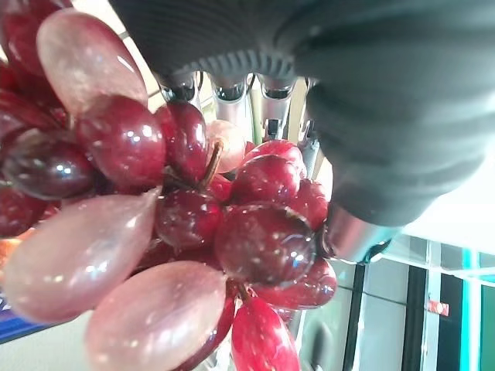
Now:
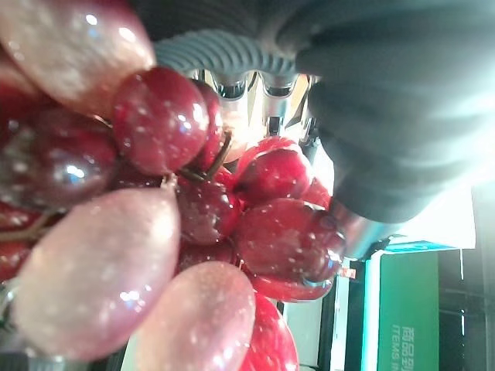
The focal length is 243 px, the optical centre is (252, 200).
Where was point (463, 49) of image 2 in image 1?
on the gripper
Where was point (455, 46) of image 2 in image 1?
on the gripper
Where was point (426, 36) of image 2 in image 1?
on the gripper
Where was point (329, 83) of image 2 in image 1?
on the gripper
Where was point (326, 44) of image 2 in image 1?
on the gripper
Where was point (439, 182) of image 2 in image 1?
on the gripper
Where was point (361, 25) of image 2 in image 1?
on the gripper
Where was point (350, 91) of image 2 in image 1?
on the gripper
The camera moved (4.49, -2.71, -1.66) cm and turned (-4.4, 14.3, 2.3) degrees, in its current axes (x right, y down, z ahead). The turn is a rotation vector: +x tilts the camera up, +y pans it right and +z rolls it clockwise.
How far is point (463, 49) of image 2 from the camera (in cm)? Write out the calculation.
In image 1: it moves with the camera, so can't triangulate
Depth by eye ≈ 3.6 cm
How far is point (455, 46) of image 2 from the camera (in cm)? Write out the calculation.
In image 1: it moves with the camera, so can't triangulate
Depth by eye ≈ 3.6 cm
